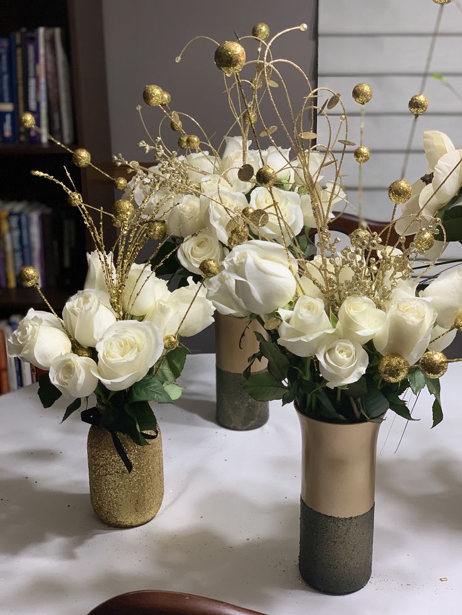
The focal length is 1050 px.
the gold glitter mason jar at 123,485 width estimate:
0.10 metres
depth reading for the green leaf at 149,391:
1.26 metres
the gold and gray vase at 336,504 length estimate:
0.20 metres
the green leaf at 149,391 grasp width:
0.05 metres
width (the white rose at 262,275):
0.08 metres
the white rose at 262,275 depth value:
1.09 metres
